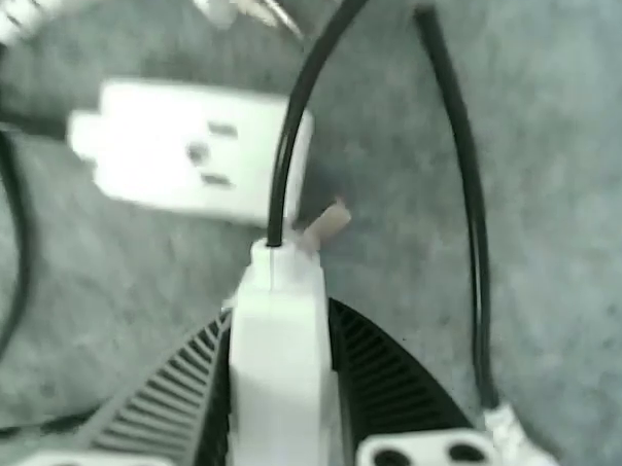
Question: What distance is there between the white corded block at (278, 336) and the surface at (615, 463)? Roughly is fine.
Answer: about 15 cm

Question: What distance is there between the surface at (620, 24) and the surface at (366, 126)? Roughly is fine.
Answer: about 8 cm

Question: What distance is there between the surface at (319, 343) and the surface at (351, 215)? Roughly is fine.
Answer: about 5 cm

